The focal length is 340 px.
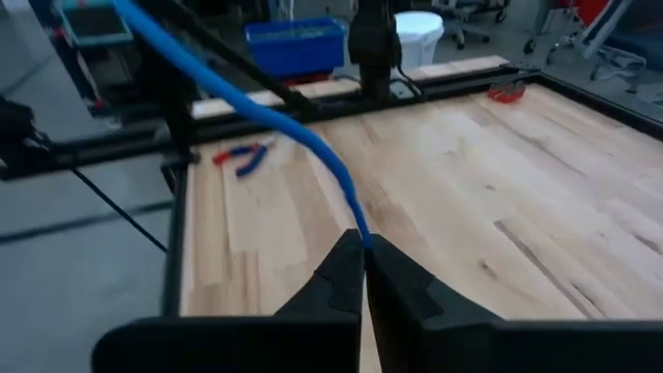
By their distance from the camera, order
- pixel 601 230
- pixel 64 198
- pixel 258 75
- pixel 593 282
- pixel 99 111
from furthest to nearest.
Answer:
pixel 99 111 → pixel 64 198 → pixel 258 75 → pixel 601 230 → pixel 593 282

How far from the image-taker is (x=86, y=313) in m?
1.207

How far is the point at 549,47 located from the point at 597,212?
3461mm

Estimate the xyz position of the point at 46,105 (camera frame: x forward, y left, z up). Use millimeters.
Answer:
(2614, 2263, 658)

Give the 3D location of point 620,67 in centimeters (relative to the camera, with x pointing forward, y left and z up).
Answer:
(170.4, -147.4, 62.0)

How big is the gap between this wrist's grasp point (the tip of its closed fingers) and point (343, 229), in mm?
300

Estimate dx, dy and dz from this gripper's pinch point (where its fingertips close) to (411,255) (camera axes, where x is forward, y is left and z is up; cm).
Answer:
(26.2, -7.7, -5.6)

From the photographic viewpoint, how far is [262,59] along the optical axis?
1883mm

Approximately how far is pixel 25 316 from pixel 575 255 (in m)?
1.672

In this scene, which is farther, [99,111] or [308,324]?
[99,111]

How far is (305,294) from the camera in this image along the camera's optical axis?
0.065 metres

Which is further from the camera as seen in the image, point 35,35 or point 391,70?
point 35,35

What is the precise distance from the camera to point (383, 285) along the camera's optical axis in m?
0.080

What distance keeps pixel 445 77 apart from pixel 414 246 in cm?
47.0

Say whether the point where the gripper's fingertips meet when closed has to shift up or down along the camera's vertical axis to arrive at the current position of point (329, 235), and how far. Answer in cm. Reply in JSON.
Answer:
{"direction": "down", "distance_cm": 3.8}

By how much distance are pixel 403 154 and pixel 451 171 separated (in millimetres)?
78

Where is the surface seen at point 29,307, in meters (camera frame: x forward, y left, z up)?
(1.240, 1.134, -0.443)

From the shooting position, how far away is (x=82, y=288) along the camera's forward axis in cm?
129.1

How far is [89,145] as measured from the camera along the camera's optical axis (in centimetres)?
57.1

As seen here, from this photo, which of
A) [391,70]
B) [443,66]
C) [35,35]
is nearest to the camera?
[391,70]

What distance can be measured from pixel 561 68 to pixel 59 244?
140.06 inches

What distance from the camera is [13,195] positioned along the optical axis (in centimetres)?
177.3

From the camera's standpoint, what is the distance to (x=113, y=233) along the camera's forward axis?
151.1 cm

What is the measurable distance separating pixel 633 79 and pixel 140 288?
8.198 ft

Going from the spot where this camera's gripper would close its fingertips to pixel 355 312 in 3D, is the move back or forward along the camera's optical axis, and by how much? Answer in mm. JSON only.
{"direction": "back", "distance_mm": 50}

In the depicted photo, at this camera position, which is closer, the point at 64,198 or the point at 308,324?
the point at 308,324

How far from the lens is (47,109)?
2562mm
